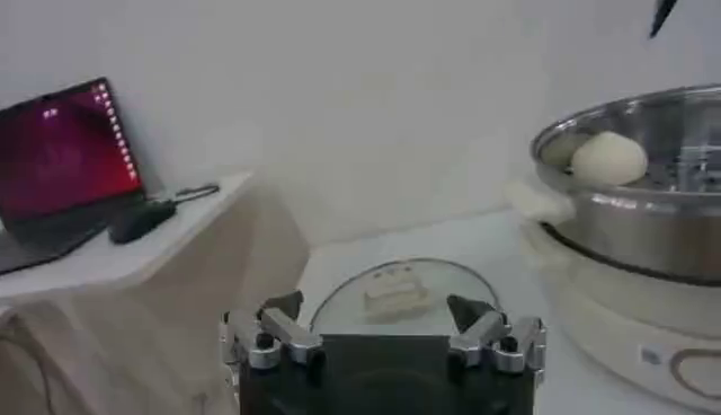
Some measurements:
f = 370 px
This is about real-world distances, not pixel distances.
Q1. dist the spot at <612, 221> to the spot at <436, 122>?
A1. Around 0.449 m

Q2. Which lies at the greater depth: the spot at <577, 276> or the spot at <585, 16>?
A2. The spot at <585, 16>

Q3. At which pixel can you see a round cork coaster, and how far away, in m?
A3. Round cork coaster not visible

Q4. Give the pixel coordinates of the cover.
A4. <394, 296>

